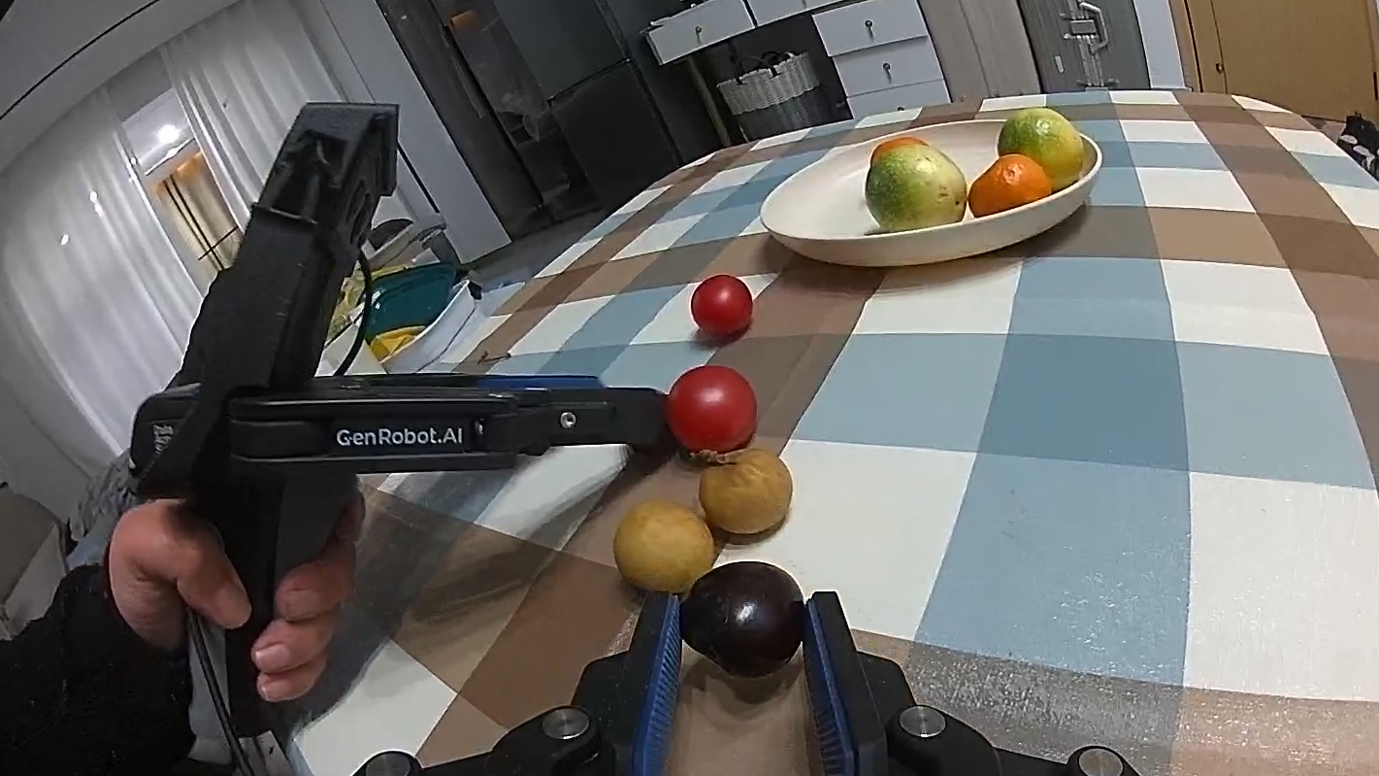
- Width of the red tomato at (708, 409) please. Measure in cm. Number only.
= 3.1
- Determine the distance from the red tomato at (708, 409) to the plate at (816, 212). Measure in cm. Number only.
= 21.0
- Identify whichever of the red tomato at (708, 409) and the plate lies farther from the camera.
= plate
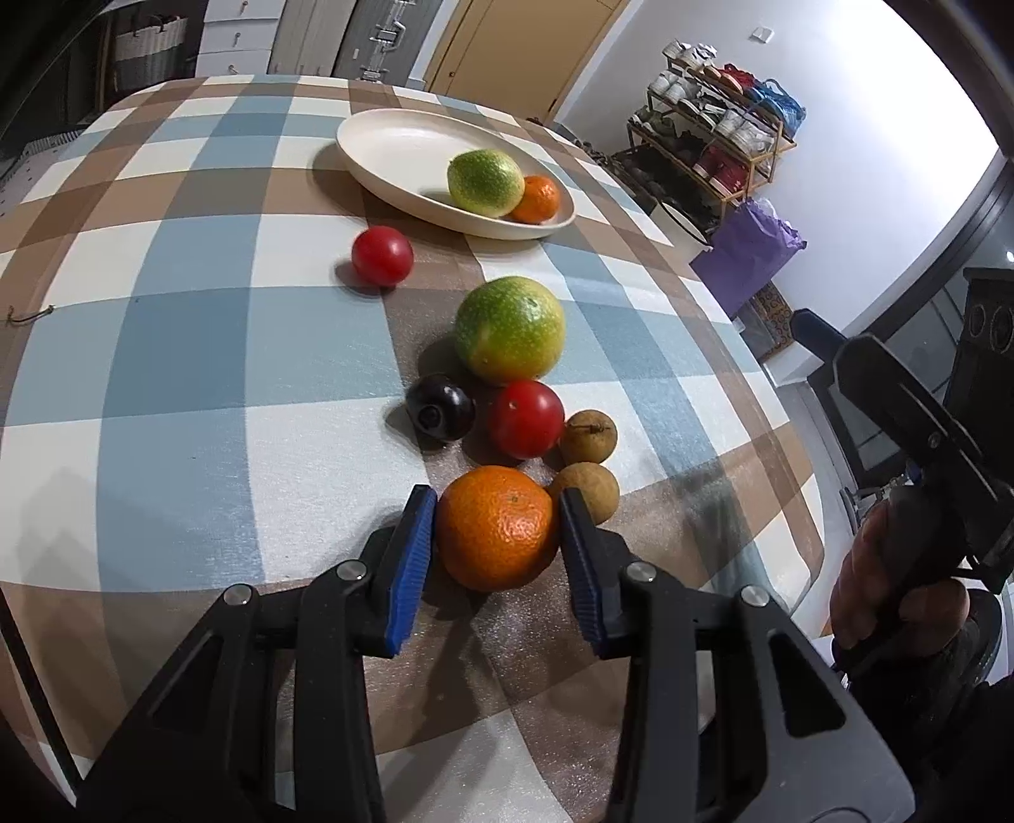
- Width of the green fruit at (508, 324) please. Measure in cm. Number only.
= 4.6
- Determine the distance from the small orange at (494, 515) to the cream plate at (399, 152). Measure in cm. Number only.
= 29.4
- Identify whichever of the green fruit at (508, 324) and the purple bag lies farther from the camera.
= purple bag
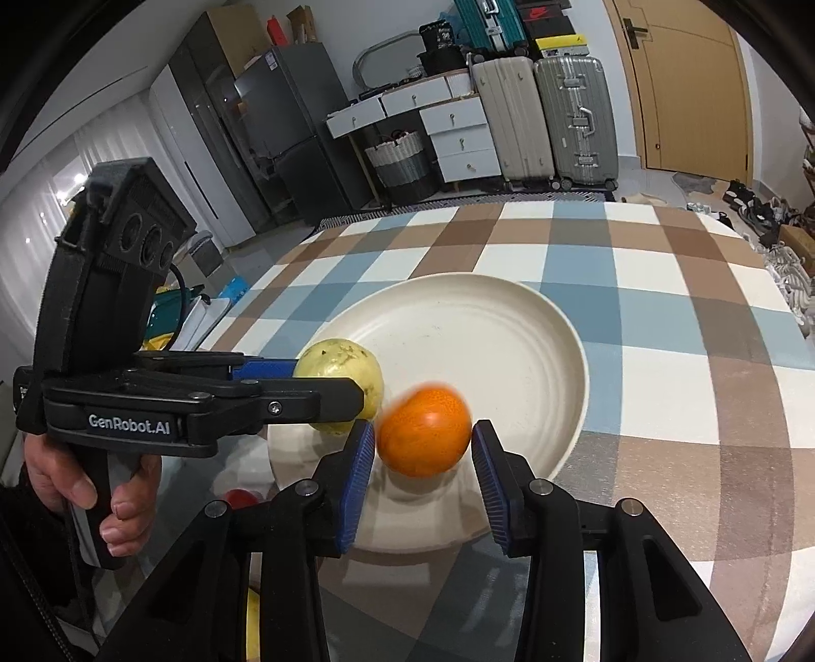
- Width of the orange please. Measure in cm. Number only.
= 3.7
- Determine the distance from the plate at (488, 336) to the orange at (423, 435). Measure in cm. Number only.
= 11.8
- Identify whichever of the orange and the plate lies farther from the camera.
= plate
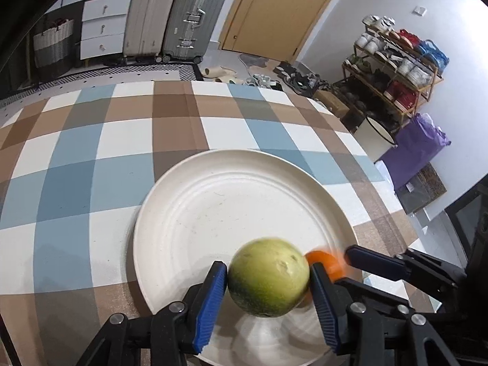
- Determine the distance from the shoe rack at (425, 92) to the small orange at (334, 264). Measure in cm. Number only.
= 154.4
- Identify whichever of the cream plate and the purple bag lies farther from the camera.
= purple bag
